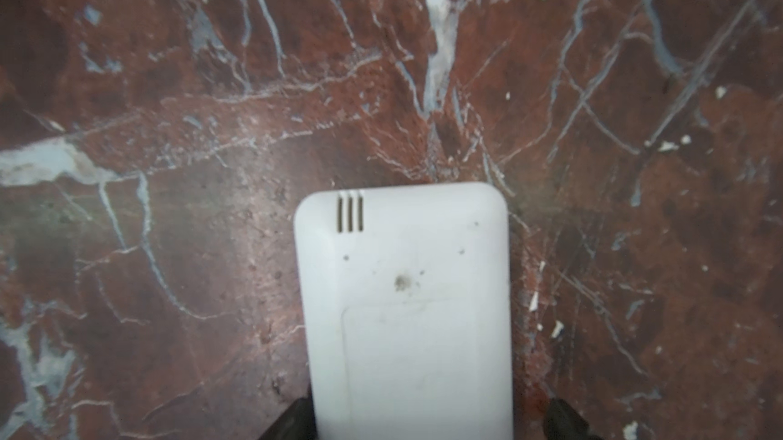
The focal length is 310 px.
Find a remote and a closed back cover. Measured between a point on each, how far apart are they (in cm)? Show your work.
Remote: at (406, 293), depth ~ 7.8 cm
Closed back cover: at (411, 388), depth ~ 8.1 cm
Difference in the image plane ~ 2.4 cm
Depth difference = 8.1 - 7.8 = 0.3 cm
Straight-line distance = sqrt(difference in the image plane**2 + depth difference**2) = sqrt(2.4**2 + 0.3**2) = 2.4 cm
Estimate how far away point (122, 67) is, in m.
0.086
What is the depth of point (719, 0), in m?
0.087
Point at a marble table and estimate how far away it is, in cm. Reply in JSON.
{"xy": [141, 103], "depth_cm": 8.7}
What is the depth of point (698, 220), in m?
0.094
